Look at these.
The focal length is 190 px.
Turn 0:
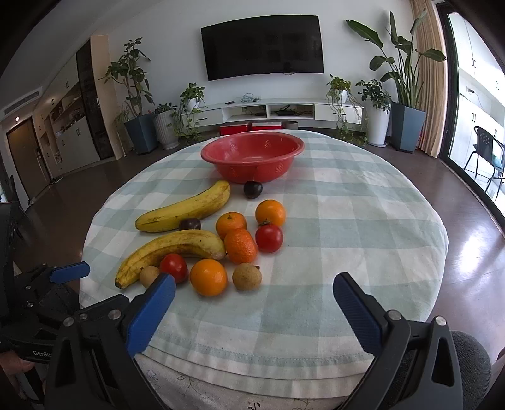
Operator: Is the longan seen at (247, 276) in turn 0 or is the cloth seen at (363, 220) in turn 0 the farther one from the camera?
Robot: The cloth.
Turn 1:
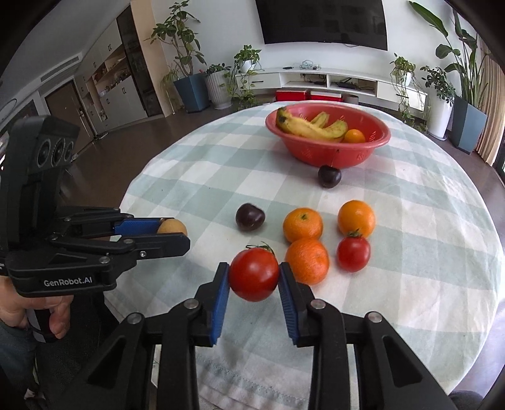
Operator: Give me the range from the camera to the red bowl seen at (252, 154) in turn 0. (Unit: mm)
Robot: 425 mm.
